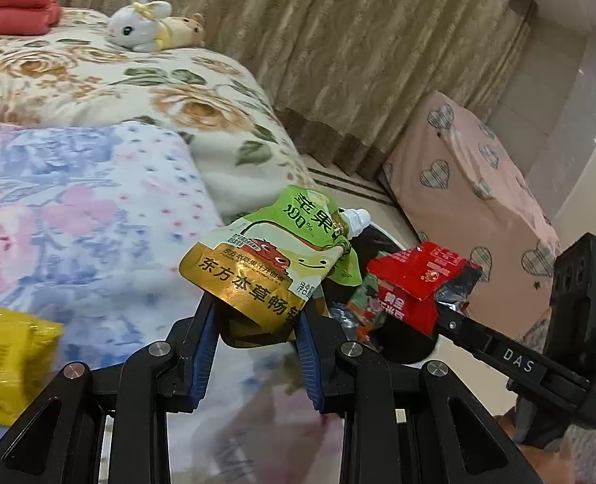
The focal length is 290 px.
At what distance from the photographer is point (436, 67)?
1.514 meters

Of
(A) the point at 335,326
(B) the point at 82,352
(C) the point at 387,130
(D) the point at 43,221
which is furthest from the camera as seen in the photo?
(C) the point at 387,130

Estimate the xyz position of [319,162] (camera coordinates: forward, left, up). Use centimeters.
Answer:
(186.2, -14.8, 51.6)

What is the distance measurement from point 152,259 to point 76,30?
2.628 ft

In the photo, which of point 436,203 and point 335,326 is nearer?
point 335,326

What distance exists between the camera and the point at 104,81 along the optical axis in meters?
0.370

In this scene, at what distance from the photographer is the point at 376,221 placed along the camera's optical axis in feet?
5.417

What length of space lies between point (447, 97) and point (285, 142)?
1707 millimetres

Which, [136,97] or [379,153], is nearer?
[136,97]

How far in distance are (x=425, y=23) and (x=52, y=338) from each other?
2010mm

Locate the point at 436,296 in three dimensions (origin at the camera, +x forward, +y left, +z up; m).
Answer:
(0.177, -0.093, -0.037)

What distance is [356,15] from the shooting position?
1217mm

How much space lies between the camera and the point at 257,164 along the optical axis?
0.447 m

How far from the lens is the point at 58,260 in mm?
163

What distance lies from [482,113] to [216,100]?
7.575 feet

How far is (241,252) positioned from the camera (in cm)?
11.8

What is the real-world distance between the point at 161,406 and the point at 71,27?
1060mm

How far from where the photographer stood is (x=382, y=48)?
139.5 cm

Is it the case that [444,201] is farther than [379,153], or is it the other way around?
[379,153]

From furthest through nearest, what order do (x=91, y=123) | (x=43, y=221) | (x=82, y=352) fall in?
(x=91, y=123), (x=43, y=221), (x=82, y=352)

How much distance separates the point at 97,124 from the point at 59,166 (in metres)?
0.144

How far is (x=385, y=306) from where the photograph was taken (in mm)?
206

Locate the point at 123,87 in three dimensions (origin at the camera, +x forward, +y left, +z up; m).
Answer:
(0.367, 0.282, 0.256)
